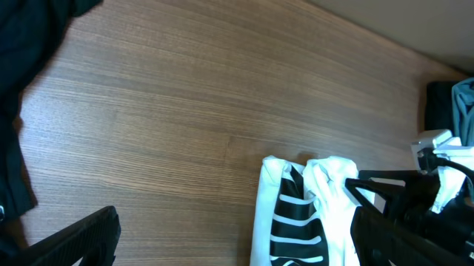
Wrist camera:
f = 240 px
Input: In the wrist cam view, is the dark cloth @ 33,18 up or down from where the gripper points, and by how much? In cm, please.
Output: 7.0 cm up
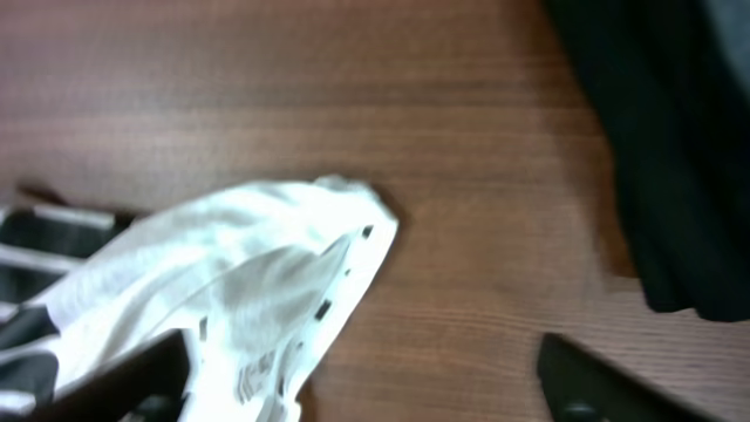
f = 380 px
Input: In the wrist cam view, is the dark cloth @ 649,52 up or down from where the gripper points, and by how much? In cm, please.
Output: 6.6 cm up
